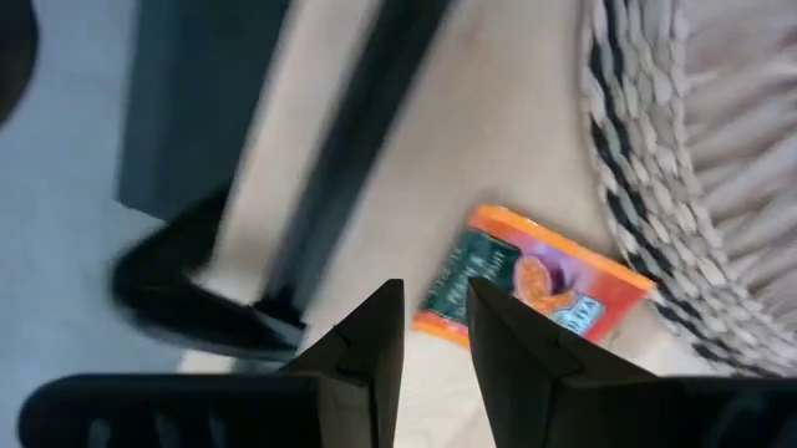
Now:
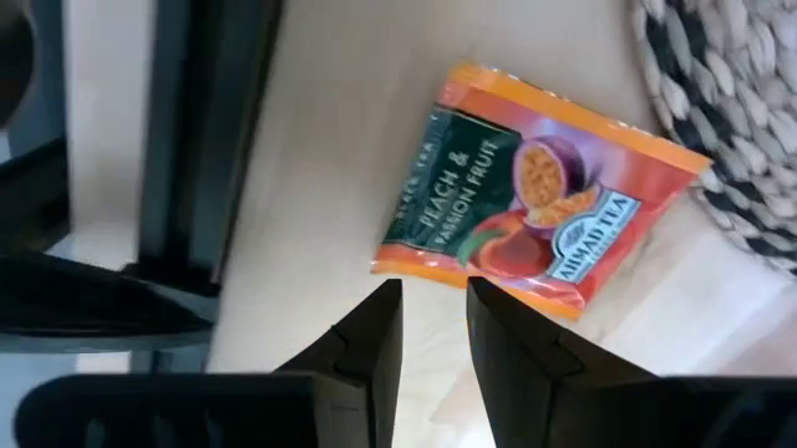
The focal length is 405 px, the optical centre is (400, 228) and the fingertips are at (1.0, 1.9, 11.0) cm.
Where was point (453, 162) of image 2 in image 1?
[474, 263]
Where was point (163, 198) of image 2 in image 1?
[285, 261]
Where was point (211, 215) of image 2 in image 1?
[308, 277]
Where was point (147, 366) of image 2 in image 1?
[244, 370]
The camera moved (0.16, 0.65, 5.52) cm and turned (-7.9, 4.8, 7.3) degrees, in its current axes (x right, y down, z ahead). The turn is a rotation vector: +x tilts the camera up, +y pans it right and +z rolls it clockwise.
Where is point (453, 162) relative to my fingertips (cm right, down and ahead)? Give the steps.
Same point in image 1: (474, 263)
Lens distortion: small
With the camera's turn undone = (474, 263) rotated by (7.9, -4.8, -7.3) degrees = (440, 200)
Disparity in y = 200 - 162 = 38 px
Pixels from centre = 200 - 228 = -28 px
Depth = (focal length * move down - pixels from centre * move ahead) / disparity = (405 * 0.65 - (-28) * 5.52) / 38 = (263.25 - (-154.56)) / 38 = 417.81 / 38 = 11.0 cm
Right of the camera = (x - centre x) * depth / focal length = (453 - 400) * 11.0 / 405 = 1.4 cm
Down from the camera = (y - centre y) * depth / focal length = (162 - 228) * 11.0 / 405 = -1.8 cm
From the fingertips = (right, down, depth) - fingertips = (1.4, -1.8, 11.0) - (1.0, 1.9, 11.0) = (0.4, -3.7, 0.0) cm
Would closing now pinch that exact spot? no
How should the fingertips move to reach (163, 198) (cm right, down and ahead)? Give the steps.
Same point in image 1: (285, 261)
Lens distortion: small
With the camera's turn undone = (285, 261) rotated by (7.9, -4.8, -7.3) degrees = (250, 222)
Disparity in x = 250 - 163 = 87 px
Pixels from centre = 250 - 400 = -150 px
Depth = (focal length * move right - pixels from centre * move ahead) / disparity = (405 * 0.16 - (-150) * 5.52) / 87 = (64.8 - (-828)) / 87 = 892.8 / 87 = 10.3 cm
Right of the camera = (x - centre x) * depth / focal length = (163 - 400) * 10.3 / 405 = -6.0 cm
Down from the camera = (y - centre y) * depth / focal length = (198 - 228) * 10.3 / 405 = -0.8 cm
From the fingertips = (right, down, depth) - fingertips = (-6.0, -0.8, 10.3) - (1.0, 1.9, 11.0) = (-7.0, -2.7, -0.7) cm
Would closing now pinch that exact spot? no
